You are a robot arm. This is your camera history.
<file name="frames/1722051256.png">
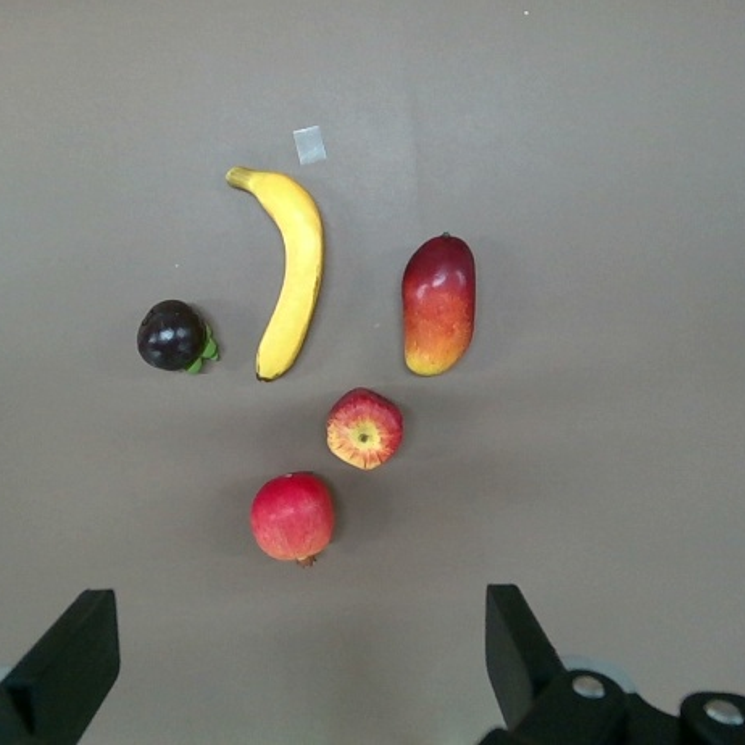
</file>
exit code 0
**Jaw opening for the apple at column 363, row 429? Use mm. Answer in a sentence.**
A gripper closing on the apple at column 363, row 429 needs an opening of about 67 millimeters.

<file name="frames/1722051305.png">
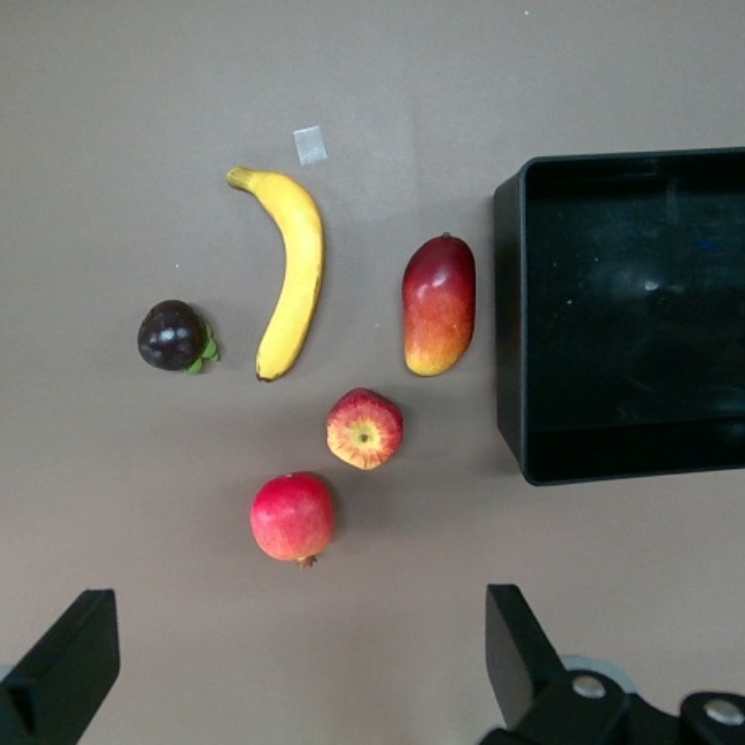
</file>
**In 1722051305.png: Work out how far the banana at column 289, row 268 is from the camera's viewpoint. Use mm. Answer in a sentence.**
The estimated depth of the banana at column 289, row 268 from the camera is 544 millimeters.

